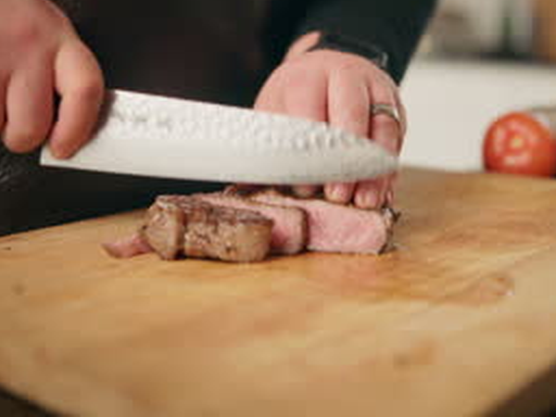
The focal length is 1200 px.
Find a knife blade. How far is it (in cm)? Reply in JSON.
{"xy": [222, 144], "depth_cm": 68.7}
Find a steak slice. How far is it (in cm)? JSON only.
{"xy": [337, 224], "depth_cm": 70.2}
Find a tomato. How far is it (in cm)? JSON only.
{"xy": [522, 146], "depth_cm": 97.3}
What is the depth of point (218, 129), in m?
0.687
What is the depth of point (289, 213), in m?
0.698
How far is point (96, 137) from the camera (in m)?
0.692
